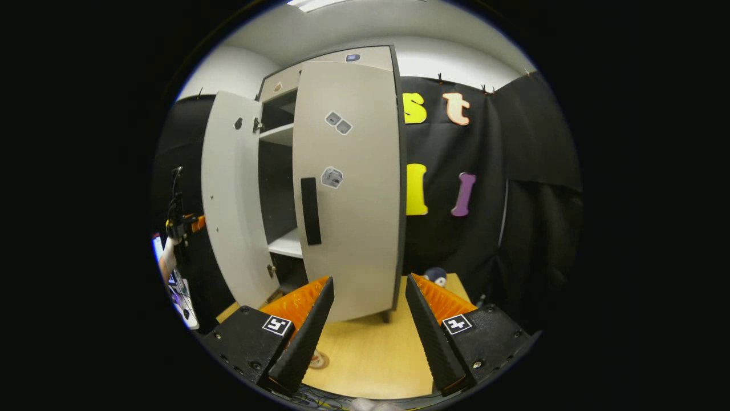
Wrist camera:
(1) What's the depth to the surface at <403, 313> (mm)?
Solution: I'd estimate 648mm.
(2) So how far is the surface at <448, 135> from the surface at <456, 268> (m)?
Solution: ~1.034m
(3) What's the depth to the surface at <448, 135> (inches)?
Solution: The depth is 32.8in.
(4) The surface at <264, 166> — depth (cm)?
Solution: The camera is 58.0cm from the surface at <264, 166>.
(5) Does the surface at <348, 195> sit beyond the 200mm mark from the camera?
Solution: yes
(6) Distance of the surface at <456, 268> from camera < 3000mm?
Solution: yes
